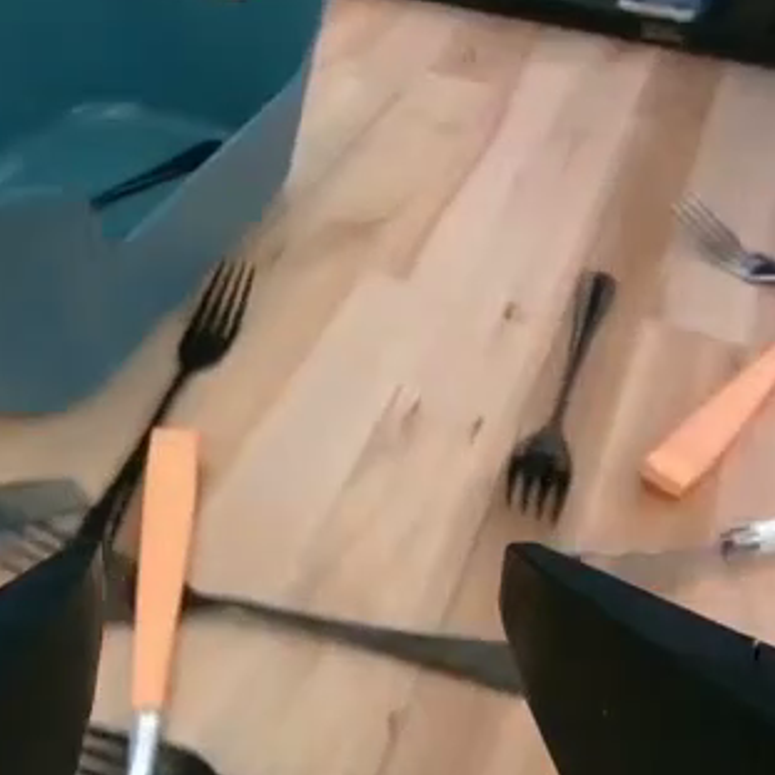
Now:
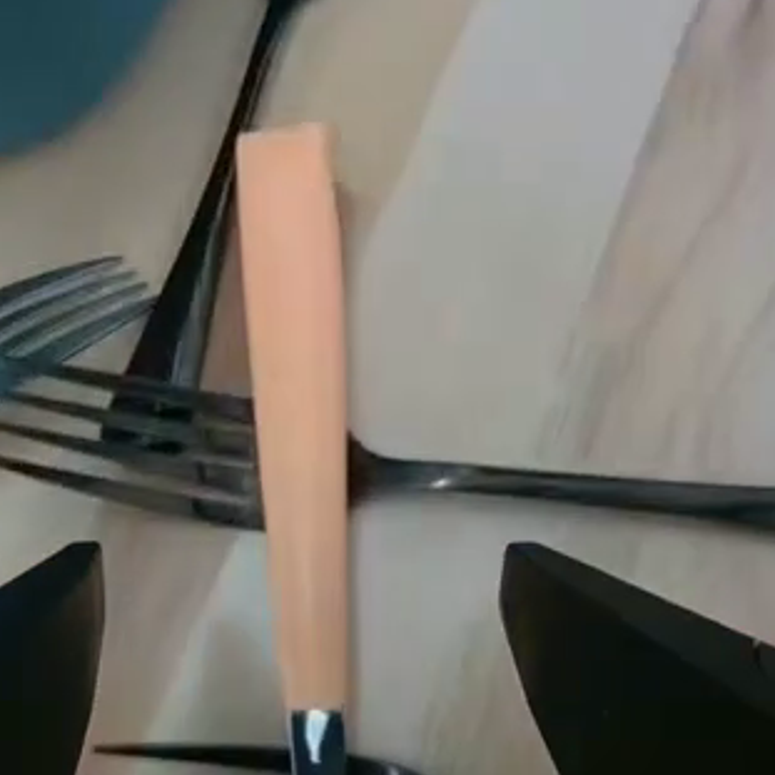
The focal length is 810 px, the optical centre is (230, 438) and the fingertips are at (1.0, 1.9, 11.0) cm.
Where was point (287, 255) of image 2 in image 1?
[168, 491]
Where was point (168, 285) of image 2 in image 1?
[101, 501]
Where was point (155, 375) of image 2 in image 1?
[91, 537]
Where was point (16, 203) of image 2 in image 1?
[24, 444]
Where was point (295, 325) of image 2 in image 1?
[166, 524]
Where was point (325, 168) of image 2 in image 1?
[195, 451]
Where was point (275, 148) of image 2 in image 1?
[172, 437]
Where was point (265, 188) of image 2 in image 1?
[163, 455]
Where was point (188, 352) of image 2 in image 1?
[107, 533]
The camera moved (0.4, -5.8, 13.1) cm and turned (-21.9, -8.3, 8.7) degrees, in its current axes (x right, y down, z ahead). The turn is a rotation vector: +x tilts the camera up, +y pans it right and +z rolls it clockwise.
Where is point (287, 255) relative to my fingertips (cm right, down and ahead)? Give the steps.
Same point in image 1: (168, 491)
Lens distortion: small
Corrected for the turn = (168, 491) rotated by (21.9, 8.3, -8.7) degrees = (271, 173)
Parallax in y = 173 - 255 = -82 px
Pixels from centre = 173 - 438 = -265 px
Depth = (focal length × move down - pixels from centre × move ahead) / parallax = (810 × (-5.8) - (-265) × 13.1) / (-82) = (-4698 - (-3471.5)) / (-82) = -1226.5 / (-82) = 15.0 cm
Right of the camera = (x - centre x) × depth / focal length = (287 - 230) × 15.0 / 810 = 1.1 cm
Down from the camera = (y - centre y) × depth / focal length = (255 - 438) × 15.0 / 810 = -3.4 cm
Offset = (right, down, depth) - fingertips = (1.1, -3.4, 15.0) - (1.0, 1.9, 11.0) = (0.1, -5.3, 4.0) cm
Is that point where the fingertips would close? no
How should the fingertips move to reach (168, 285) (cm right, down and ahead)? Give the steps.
Same point in image 1: (101, 501)
Lens distortion: small
Corrected for the turn = (101, 501) rotated by (21.9, 8.3, -8.7) degrees = (205, 196)
Parallax in y = 196 - 285 = -89 px
Pixels from centre = 196 - 438 = -242 px
Depth = (focal length × move down - pixels from centre × move ahead) / parallax = (810 × (-5.8) - (-242) × 13.1) / (-89) = (-4698 - (-3170.2)) / (-89) = -1527.8 / (-89) = 17.2 cm
Right of the camera = (x - centre x) × depth / focal length = (168 - 230) × 17.2 / 810 = -1.3 cm
Down from the camera = (y - centre y) × depth / focal length = (285 - 438) × 17.2 / 810 = -3.2 cm
Offset = (right, down, depth) - fingertips = (-1.3, -3.2, 17.2) - (1.0, 1.9, 11.0) = (-2.3, -5.1, 6.2) cm
Is that point where the fingertips would close? no
